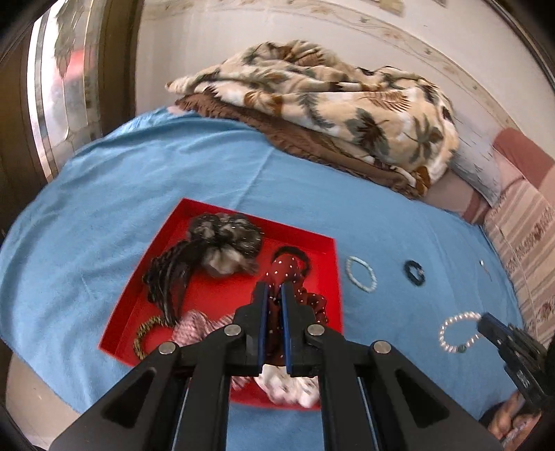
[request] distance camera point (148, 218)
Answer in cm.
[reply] ~29.3 cm
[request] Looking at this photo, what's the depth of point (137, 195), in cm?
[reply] ~32.0 cm
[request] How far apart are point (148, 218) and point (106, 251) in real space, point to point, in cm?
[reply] ~8.9 cm
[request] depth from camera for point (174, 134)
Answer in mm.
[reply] ~490 mm
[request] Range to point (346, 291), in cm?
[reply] ~29.3 cm
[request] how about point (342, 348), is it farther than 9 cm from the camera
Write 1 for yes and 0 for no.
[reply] 0
